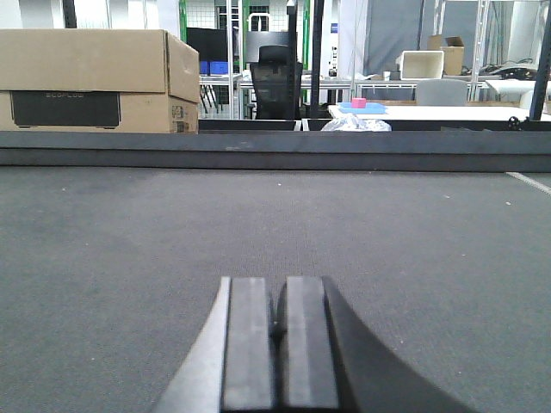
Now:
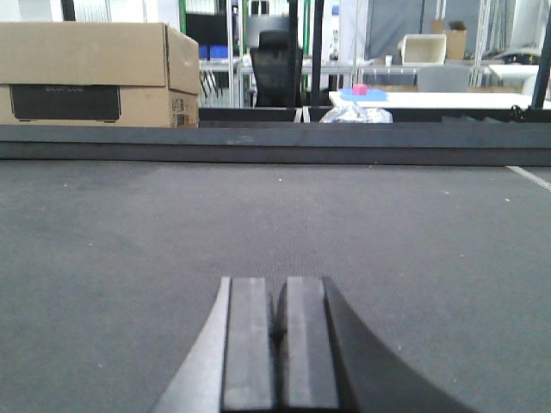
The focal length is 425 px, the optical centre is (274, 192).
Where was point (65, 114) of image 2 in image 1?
[65, 120]
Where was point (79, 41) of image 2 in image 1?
[80, 48]
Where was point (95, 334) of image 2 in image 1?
[89, 329]
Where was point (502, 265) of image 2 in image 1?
[505, 263]
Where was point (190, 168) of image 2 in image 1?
[189, 173]
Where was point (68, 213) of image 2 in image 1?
[65, 215]
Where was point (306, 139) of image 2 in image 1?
[306, 145]
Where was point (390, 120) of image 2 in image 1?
[389, 130]
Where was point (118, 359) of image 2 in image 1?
[112, 353]
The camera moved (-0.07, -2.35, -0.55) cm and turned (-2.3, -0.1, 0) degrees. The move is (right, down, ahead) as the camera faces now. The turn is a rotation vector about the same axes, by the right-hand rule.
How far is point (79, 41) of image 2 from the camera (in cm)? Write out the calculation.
Same point in image 1: (80, 48)
Lens distortion: small
Without the rotation = (80, 48) rotated by (2.3, 0.1, 0) degrees = (78, 29)
Parallax in y = 29 - 41 = -12 px
Pixels from centre = 29 - 192 = -163 px
Depth = (focal length * move down - pixels from centre * move ahead) / parallax = (425 * (-2.35) - (-163) * (-0.55)) / (-12) = (-998.75 - 89.65) / (-12) = -1088.4 / (-12) = 90.7 cm
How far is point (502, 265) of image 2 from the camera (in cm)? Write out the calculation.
Same point in image 1: (505, 263)
Lens distortion: small
Without the rotation = (505, 263) rotated by (2.3, 0.1, 0) degrees = (505, 246)
Parallax in y = 246 - 265 = -19 px
Pixels from centre = 246 - 192 = 54 px
Depth = (focal length * move down - pixels from centre * move ahead) / parallax = (425 * (-2.35) - 54 * (-0.55)) / (-19) = (-998.75 - (-29.7)) / (-19) = -969.05 / (-19) = 51.0 cm
